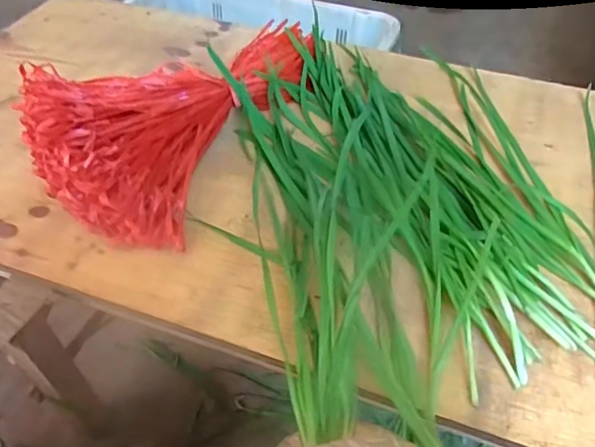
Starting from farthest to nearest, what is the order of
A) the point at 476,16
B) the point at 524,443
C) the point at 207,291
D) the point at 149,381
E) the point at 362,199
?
the point at 476,16, the point at 149,381, the point at 362,199, the point at 207,291, the point at 524,443

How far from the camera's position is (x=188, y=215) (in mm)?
475

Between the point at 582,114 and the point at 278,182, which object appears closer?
the point at 278,182

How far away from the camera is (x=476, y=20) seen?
2085 mm

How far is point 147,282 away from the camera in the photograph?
43.3cm

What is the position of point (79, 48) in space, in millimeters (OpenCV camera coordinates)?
(-279, -224, 678)

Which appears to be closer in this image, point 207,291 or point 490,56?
point 207,291

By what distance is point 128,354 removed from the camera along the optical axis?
1.04 m

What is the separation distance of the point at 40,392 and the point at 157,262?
1.755 feet

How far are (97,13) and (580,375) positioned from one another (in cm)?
74.4

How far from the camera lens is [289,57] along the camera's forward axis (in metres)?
0.58

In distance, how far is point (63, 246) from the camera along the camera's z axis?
0.46 metres

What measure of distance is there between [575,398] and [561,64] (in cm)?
197.5

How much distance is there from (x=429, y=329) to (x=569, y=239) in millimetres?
156

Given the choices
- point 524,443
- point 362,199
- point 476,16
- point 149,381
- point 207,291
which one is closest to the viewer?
point 524,443

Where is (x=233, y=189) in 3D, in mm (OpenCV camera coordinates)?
(-62, -33, 513)

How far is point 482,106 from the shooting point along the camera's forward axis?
23.34 inches

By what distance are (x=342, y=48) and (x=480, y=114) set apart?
0.618 feet

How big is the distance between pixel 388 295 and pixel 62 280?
0.26 m

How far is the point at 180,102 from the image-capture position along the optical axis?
0.51 m

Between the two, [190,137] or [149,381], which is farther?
[149,381]

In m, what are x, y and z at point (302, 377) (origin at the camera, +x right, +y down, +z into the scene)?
(0.003, 0.098, 0.336)

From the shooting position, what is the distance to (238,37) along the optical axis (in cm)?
72.6
